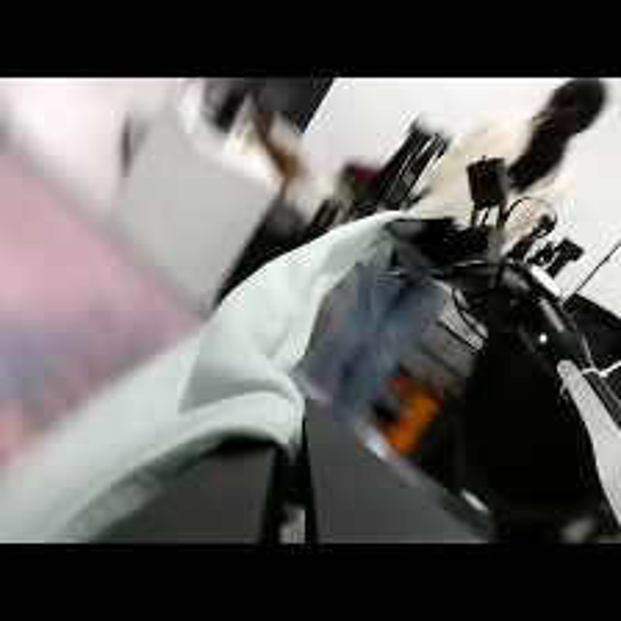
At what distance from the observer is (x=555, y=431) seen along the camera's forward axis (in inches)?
63.52

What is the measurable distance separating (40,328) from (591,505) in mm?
1320

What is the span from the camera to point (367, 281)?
2521 mm

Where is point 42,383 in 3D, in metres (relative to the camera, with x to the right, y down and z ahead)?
(-0.317, 0.081, 0.857)

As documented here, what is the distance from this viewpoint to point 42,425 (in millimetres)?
806

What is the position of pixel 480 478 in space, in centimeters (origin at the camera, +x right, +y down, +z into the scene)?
(49.3, 40.5, 171.4)

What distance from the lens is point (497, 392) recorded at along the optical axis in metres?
1.694

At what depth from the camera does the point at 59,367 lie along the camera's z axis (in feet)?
2.950

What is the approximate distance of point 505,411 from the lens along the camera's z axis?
167.7cm

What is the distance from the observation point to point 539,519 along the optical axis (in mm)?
1647

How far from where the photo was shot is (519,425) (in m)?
1.658

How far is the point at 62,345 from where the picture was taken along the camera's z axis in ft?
3.069

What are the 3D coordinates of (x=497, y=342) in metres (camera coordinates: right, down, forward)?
(0.536, 0.055, 1.715)
